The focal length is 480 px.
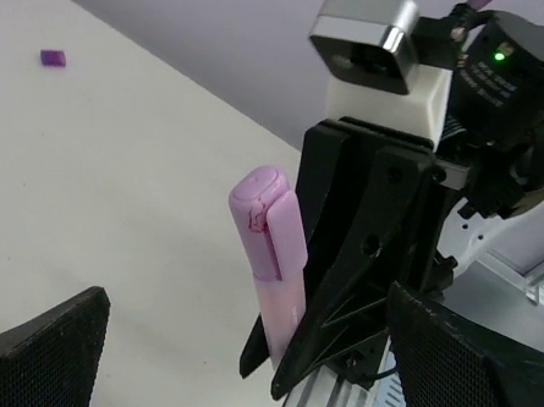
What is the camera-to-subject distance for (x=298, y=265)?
0.185 meters

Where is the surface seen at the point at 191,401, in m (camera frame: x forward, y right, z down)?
(0.448, -0.078, 0.191)

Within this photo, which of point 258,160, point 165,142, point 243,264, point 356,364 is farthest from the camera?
point 258,160

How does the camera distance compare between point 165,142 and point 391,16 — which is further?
point 165,142

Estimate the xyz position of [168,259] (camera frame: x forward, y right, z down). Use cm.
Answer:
(54.6, -12.0, 6.5)

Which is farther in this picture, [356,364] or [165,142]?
[165,142]

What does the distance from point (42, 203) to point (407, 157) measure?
0.448 metres

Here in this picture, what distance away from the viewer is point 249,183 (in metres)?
0.160

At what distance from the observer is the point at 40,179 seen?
546 millimetres

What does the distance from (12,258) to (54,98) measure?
0.269 metres

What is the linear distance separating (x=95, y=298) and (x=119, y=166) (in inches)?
19.78

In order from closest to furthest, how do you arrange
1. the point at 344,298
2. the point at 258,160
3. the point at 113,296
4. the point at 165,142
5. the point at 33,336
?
the point at 33,336
the point at 344,298
the point at 113,296
the point at 165,142
the point at 258,160

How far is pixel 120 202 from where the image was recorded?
22.57 inches

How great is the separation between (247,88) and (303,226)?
65.8 cm

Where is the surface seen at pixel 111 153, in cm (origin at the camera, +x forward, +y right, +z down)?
(62.1, -20.9, -6.5)

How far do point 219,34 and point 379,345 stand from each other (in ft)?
1.839

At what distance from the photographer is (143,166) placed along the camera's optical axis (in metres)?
0.628

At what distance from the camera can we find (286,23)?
2.520 ft

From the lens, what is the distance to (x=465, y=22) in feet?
0.645

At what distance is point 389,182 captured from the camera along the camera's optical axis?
0.211 m

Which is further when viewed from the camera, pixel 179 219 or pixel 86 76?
pixel 86 76

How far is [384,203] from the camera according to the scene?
0.212 meters

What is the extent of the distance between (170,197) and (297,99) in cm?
32.5
